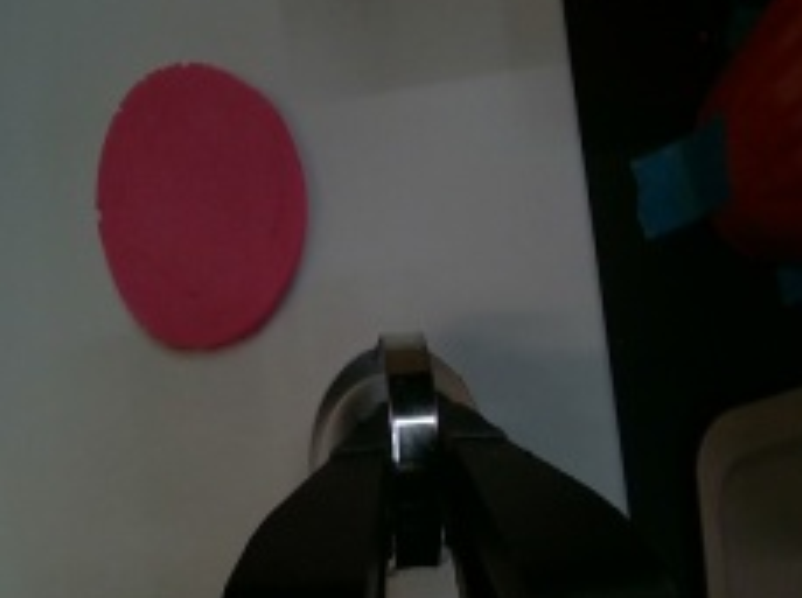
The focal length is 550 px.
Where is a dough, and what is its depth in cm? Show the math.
Location: (208, 208)
Opposite edges: (96, 208), (306, 208)
Size in pixels = 306 − 96 = 210 px
Real size ≈ 8.1 cm
Depth = focal length × real size ÷ size in pixels = 550 × 8.1 ÷ 210 = 21.2 cm
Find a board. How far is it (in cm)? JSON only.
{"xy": [425, 166], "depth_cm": 21.3}
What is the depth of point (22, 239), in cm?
21.3
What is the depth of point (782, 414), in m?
0.222
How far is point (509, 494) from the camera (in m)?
0.092
